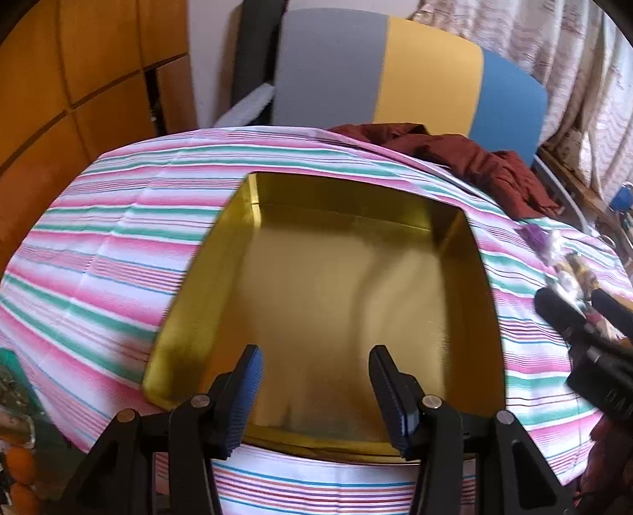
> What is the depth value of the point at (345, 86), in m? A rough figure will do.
Maybe 0.79 m.
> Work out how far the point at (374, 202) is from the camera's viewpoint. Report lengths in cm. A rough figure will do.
Its depth is about 32 cm.
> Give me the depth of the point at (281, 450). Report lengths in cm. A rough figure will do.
That's 15 cm.
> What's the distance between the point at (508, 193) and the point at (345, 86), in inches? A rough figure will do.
About 27 in.
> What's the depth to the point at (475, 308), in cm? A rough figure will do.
Roughly 23 cm from the viewpoint.
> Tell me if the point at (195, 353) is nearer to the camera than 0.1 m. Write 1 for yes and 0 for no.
0
